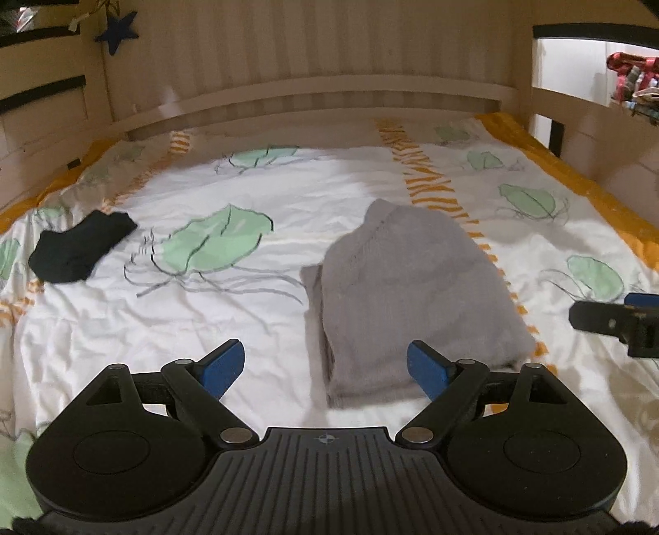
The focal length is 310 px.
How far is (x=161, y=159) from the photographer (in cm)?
97.8

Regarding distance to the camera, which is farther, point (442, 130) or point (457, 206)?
point (442, 130)

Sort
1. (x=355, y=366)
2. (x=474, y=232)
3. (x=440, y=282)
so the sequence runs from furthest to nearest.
(x=474, y=232) → (x=440, y=282) → (x=355, y=366)

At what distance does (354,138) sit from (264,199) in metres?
0.44

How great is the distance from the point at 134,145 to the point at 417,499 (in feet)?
4.62

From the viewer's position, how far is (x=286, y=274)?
1.349 ft

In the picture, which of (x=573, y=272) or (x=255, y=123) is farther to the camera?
(x=255, y=123)

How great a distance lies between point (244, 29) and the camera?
87.6cm

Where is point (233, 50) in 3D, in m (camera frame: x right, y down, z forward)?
(-0.368, -0.900, 0.929)

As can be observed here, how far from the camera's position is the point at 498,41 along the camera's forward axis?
807mm

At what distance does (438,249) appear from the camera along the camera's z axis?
0.32 m

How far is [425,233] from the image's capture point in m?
0.34

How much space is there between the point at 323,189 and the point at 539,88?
92.0 centimetres

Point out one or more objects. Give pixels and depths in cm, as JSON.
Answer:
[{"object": "bed", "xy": [288, 198], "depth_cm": 62.8}]

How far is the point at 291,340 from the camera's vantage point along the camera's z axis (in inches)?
12.40

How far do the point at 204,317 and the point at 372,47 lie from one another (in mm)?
1122

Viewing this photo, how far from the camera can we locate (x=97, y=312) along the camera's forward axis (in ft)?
1.22

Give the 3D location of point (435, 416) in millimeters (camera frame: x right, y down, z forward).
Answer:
(27, 35, 68)
